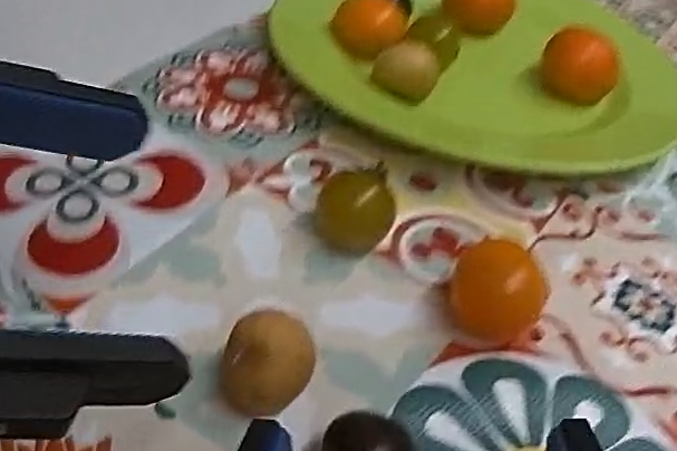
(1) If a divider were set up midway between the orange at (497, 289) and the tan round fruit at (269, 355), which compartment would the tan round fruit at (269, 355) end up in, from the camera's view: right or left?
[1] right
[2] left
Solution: [2]
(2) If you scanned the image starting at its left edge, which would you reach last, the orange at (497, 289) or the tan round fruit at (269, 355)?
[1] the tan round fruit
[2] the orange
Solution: [2]
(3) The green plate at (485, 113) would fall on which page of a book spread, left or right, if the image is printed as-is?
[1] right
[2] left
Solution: [1]
